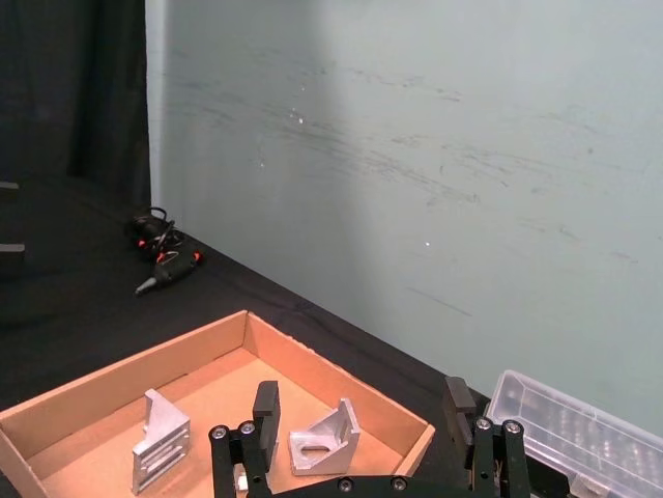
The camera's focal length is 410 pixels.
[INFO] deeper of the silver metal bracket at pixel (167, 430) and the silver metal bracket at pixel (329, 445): the silver metal bracket at pixel (329, 445)
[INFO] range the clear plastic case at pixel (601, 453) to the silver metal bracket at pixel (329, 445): 20.2 cm
